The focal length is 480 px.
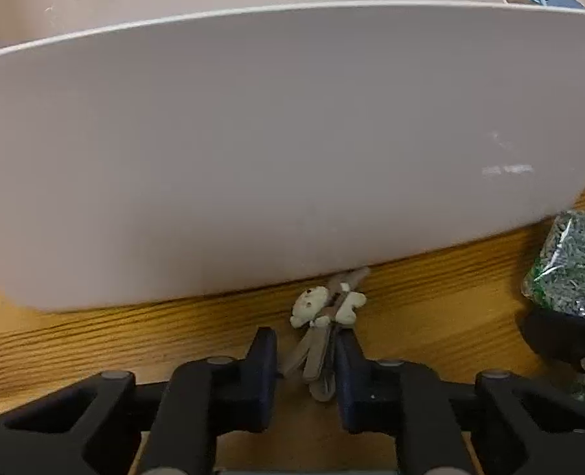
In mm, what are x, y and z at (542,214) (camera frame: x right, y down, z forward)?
(113, -10, 198)

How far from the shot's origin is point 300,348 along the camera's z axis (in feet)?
0.557

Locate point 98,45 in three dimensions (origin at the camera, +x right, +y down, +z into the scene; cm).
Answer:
(-3.9, -3.8, 8.6)

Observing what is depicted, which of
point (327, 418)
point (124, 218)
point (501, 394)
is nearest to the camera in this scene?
point (501, 394)

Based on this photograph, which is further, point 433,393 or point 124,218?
point 124,218

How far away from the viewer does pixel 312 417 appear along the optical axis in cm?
15.7

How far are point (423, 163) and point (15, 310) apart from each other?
0.555ft

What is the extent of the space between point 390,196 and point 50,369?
13.9cm

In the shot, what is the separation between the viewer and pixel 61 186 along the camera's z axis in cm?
11.6

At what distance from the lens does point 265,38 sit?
0.094 m

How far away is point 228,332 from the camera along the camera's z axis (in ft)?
0.582

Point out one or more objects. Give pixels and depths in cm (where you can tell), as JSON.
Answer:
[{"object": "large beige plastic basket", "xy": [241, 151], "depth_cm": 12.1}, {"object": "small teddy-bear keychain", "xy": [326, 320]}]

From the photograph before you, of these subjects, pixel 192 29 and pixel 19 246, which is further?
pixel 19 246

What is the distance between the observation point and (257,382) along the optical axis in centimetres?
10.7

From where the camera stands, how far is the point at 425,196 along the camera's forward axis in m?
0.156

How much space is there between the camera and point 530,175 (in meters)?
0.165

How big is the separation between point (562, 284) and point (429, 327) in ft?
0.183

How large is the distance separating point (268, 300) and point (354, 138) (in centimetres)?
8.4
